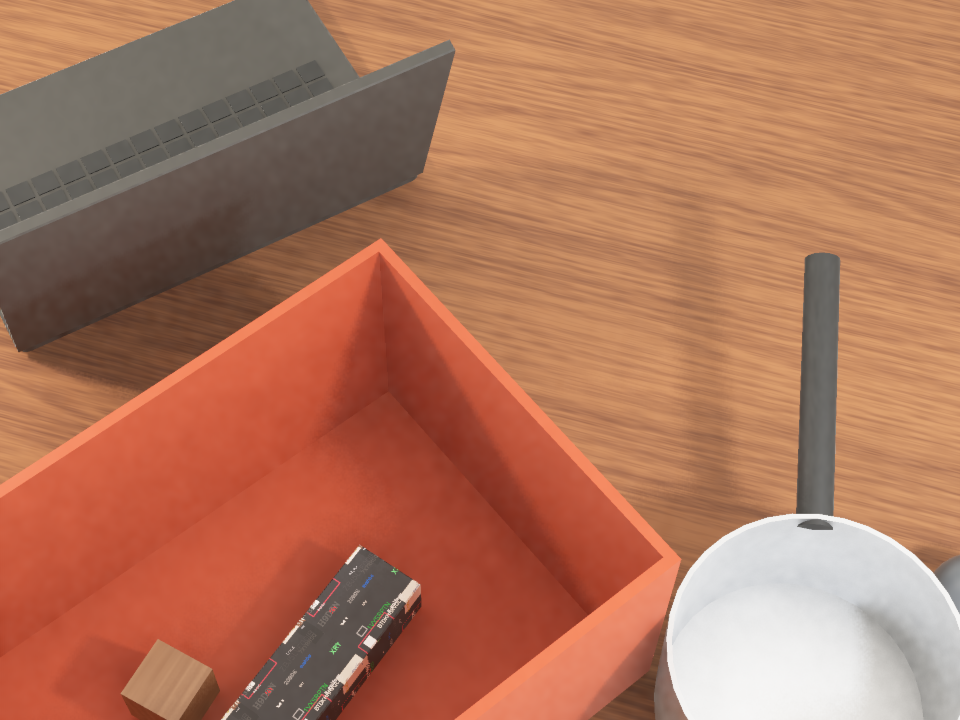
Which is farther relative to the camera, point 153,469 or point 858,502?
point 858,502

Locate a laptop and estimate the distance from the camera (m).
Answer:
(202,185), 1.034 m

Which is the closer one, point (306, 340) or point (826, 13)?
point (306, 340)

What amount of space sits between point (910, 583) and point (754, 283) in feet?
0.888

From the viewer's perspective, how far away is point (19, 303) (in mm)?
1060

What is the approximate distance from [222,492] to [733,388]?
0.345 metres

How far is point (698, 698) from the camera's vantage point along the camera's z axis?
102.9 centimetres

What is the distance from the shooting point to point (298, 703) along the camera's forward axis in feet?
3.239

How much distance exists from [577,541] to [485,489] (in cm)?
10.6

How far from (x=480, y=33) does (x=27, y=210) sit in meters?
0.363

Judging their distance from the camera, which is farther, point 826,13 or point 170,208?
point 826,13

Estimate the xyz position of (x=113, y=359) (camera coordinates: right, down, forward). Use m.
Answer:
(-0.247, 0.000, 1.147)

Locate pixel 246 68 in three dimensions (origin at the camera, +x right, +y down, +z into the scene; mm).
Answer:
(-173, -216, 1259)

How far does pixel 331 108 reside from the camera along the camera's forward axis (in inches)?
40.37

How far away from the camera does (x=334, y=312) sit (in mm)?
1007

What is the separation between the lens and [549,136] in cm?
124.6

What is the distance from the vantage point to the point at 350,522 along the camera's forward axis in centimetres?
108.6

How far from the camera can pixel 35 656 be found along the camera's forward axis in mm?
1038
